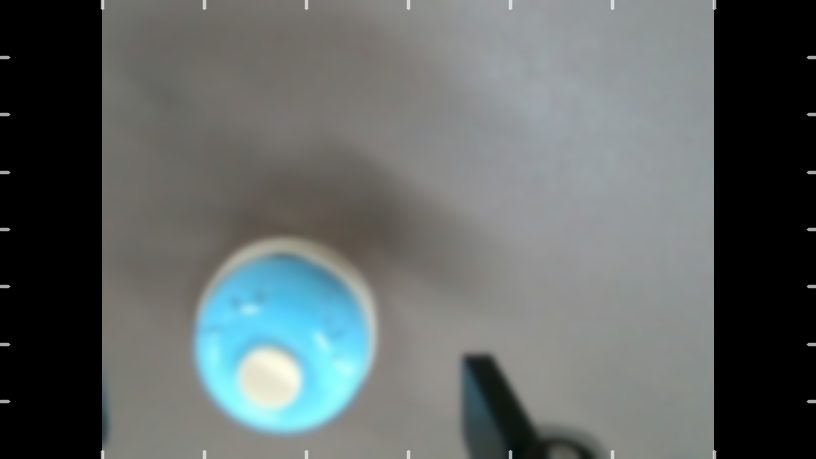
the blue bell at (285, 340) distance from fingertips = 21 mm
